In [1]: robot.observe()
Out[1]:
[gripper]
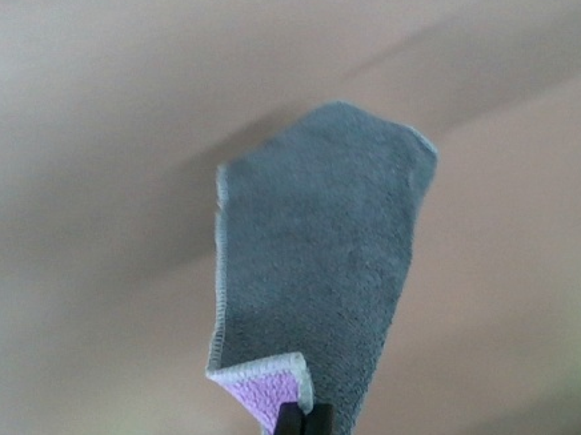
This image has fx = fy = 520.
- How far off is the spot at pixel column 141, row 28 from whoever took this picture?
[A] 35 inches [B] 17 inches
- [B]
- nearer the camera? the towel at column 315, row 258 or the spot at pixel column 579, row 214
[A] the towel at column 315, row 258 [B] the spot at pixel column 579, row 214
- [A]
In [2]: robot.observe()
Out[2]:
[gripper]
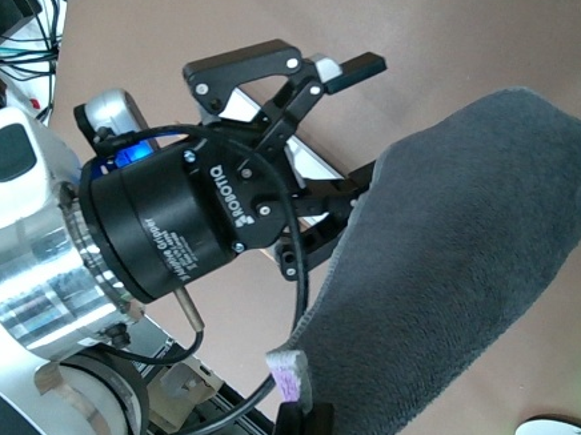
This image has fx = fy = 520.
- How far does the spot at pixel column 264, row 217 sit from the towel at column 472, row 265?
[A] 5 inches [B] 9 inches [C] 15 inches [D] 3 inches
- [A]
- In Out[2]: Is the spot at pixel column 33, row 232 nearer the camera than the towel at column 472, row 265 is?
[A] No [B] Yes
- [A]
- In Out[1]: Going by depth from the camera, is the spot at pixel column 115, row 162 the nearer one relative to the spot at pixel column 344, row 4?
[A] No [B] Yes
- [A]
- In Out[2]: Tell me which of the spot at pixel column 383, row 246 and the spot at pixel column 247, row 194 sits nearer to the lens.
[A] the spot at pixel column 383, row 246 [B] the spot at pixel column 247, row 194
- [A]
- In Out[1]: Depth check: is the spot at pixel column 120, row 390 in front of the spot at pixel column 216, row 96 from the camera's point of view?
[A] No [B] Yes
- [A]
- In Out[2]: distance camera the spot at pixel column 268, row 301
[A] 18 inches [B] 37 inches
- [B]
